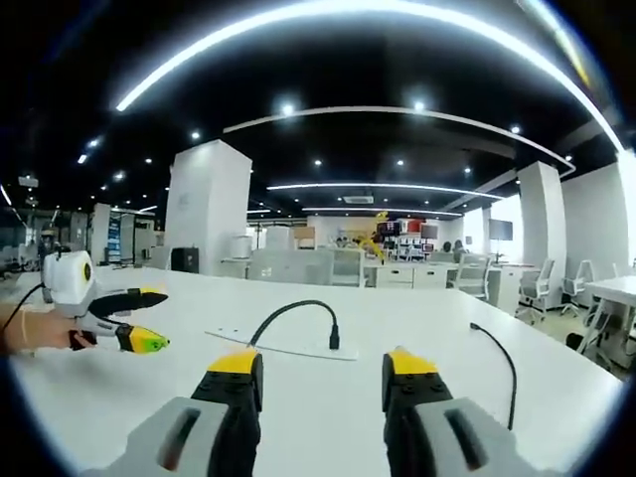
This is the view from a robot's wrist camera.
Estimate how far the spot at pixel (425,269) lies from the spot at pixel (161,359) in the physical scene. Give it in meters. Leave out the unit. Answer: 2.34
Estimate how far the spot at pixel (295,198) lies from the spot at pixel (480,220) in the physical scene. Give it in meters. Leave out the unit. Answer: 5.52
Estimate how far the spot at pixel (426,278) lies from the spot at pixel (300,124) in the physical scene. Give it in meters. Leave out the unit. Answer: 2.90
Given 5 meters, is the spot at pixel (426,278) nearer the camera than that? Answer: Yes
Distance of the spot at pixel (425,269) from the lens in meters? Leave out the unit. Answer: 2.10
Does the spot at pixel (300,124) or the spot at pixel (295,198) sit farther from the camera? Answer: spot at pixel (295,198)
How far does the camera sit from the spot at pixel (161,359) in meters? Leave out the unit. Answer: 0.23
